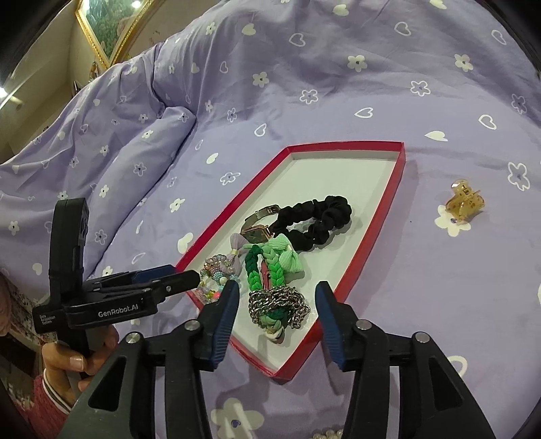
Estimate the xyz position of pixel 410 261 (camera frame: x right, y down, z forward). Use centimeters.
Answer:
(11.9, 2.6, 15.3)

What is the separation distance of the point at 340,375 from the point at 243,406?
3.08 inches

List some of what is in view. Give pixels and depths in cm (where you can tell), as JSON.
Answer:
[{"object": "tray", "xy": [355, 175], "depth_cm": 25.6}, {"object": "silver chain", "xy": [279, 303]}]

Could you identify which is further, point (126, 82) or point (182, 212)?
point (126, 82)

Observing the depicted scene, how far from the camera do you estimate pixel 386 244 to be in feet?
0.57

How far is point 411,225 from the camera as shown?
0.570 ft

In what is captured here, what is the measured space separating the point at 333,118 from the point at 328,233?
0.27 m

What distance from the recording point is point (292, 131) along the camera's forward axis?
15.15 inches

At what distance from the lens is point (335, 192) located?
0.833 feet

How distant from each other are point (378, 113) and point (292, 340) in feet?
1.21

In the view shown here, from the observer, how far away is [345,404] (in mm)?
100

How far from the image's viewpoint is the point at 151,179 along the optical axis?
0.58 meters

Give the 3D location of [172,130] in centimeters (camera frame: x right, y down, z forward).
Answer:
(-35.5, -35.6, 60.1)

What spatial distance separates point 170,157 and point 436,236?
0.74m

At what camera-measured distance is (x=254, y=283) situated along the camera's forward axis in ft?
0.60

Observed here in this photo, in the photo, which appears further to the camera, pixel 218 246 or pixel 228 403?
pixel 218 246

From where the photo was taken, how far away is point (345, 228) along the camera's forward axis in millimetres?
208

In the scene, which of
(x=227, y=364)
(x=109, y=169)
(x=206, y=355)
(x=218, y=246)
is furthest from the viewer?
(x=109, y=169)
